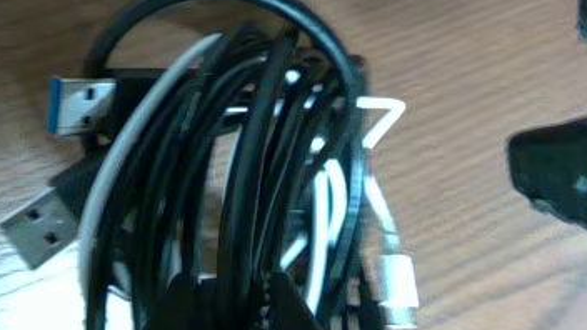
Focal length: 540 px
point (69, 197)/point (392, 74) closer to camera ... point (69, 197)
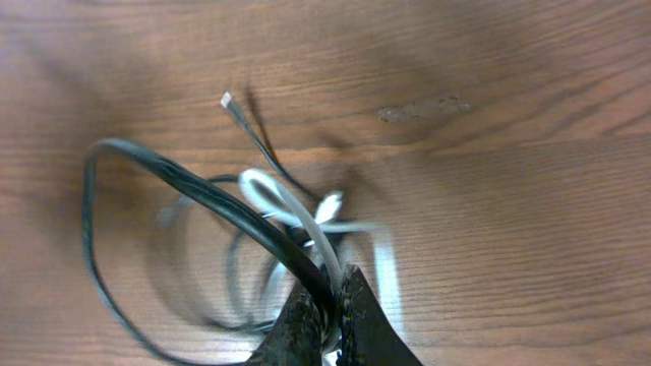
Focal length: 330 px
point (550, 199)/point (58, 299) closer to camera ... point (550, 199)
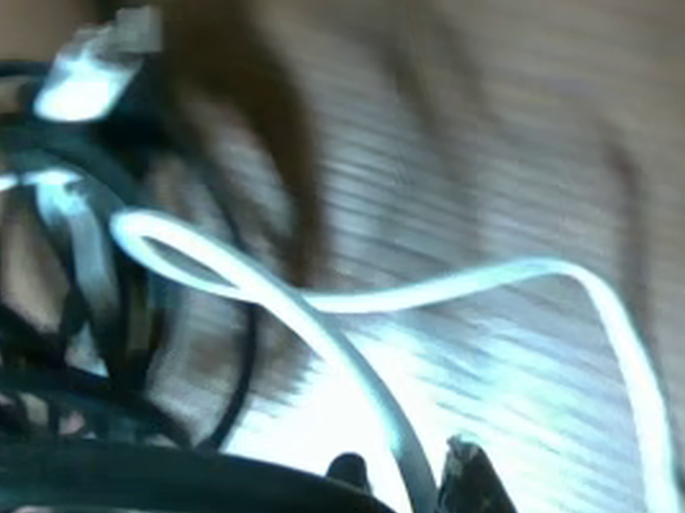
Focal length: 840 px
point (634, 170)/point (355, 324) closer to camera ... point (634, 170)
